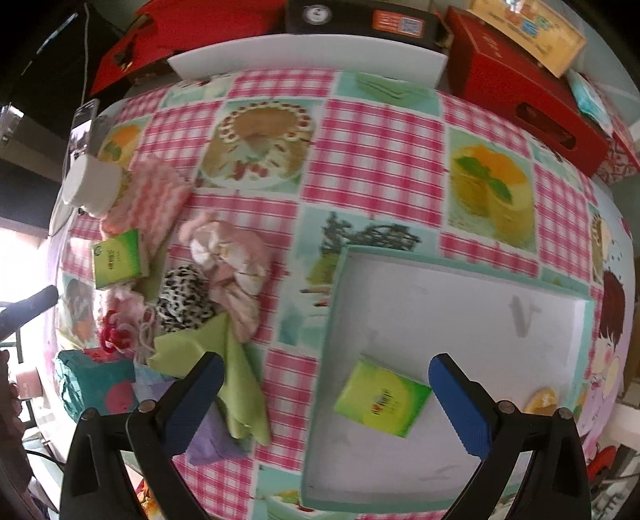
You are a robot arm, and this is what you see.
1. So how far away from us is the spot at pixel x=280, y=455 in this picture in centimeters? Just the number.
19.0
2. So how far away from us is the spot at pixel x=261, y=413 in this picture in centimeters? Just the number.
18.7
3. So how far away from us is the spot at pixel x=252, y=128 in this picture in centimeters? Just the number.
21.4
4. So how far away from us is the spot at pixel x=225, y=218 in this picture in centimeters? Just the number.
21.1
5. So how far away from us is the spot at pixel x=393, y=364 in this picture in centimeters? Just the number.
18.6
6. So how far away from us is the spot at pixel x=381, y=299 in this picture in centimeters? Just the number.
18.8
